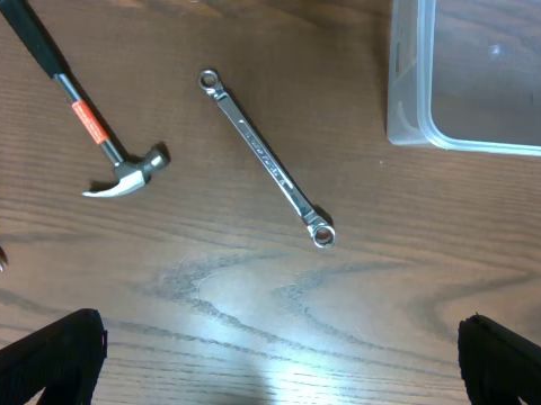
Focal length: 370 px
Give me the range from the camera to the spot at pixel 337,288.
About 0.295 metres
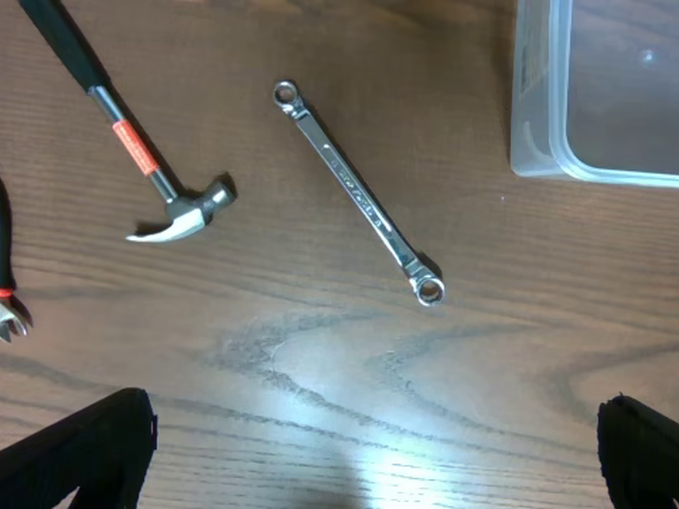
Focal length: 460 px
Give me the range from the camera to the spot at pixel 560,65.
About 0.189 metres
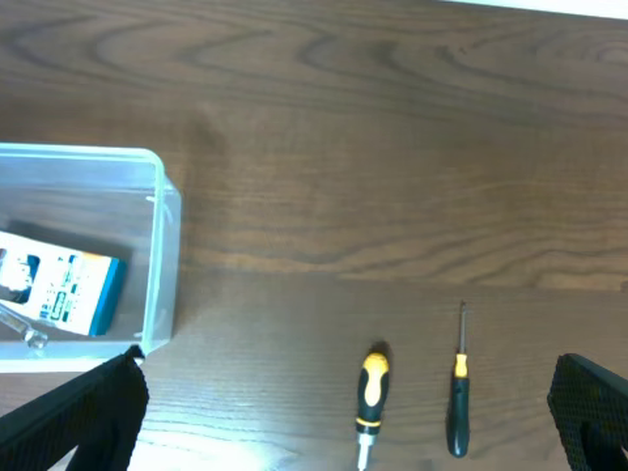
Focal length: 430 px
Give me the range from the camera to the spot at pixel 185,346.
About 0.446 metres
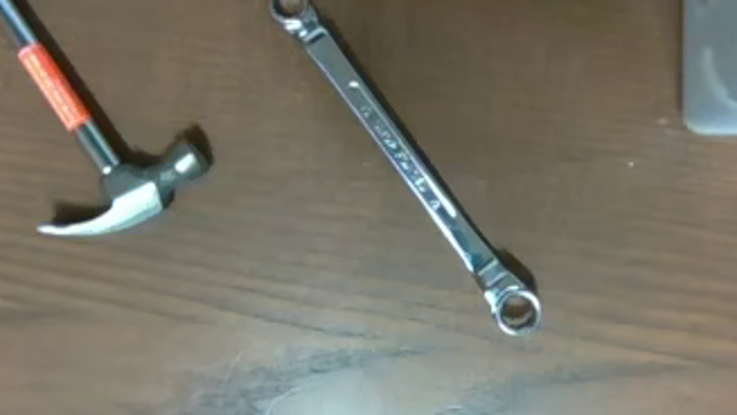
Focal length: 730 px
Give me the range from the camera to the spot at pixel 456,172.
About 0.293 metres
